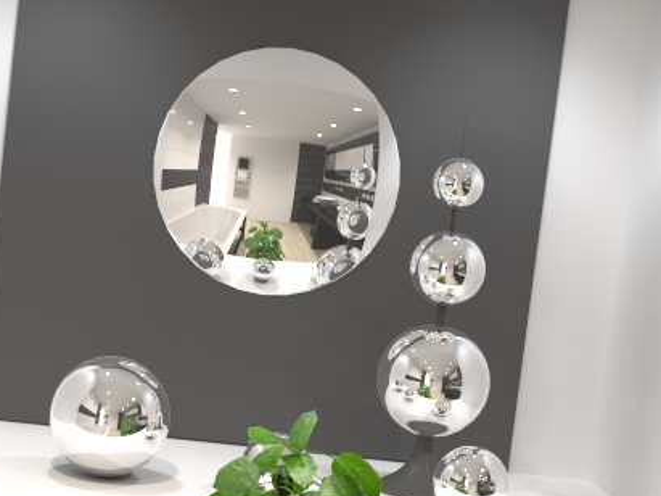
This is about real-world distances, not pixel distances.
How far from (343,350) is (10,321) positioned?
84cm

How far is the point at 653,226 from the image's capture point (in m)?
3.48

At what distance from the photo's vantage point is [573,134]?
3.67m

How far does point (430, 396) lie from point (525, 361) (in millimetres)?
566

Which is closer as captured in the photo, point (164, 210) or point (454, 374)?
point (454, 374)

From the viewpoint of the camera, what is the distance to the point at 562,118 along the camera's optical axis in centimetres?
367

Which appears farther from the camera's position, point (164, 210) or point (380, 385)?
point (164, 210)

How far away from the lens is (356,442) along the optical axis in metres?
3.63

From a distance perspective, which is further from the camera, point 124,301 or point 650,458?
point 124,301

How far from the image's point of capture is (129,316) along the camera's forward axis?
3.55 meters

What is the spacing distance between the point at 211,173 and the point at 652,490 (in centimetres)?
128

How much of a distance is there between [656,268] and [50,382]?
151cm

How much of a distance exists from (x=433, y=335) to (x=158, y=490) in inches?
28.3

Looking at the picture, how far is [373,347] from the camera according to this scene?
3.62 meters

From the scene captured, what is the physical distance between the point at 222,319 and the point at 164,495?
2.25 feet

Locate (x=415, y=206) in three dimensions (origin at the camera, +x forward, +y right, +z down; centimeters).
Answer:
(361, 21, -10)

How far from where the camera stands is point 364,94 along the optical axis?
3571 millimetres

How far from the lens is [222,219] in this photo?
11.6ft

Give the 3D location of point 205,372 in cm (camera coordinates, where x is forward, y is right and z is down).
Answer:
(358, -32, 31)

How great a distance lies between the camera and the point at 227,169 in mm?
3506

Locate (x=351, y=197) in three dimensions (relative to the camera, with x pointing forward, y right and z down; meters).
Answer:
(3.56, 0.05, -0.13)
